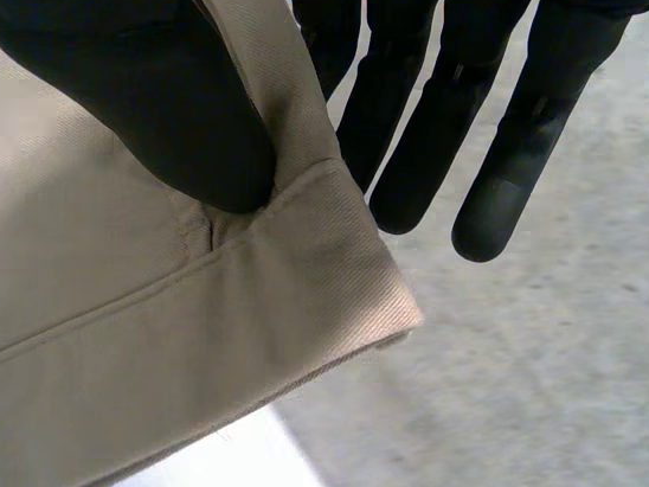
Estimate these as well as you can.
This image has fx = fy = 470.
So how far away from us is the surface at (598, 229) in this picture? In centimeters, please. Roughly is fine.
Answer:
52 cm
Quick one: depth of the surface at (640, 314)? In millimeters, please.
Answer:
500 mm
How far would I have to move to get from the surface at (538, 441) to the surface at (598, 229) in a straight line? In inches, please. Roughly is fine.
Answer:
10 in
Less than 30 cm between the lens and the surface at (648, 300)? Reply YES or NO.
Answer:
NO
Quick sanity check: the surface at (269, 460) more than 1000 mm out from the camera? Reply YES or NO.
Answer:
NO
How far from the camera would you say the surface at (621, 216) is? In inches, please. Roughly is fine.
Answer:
20 in
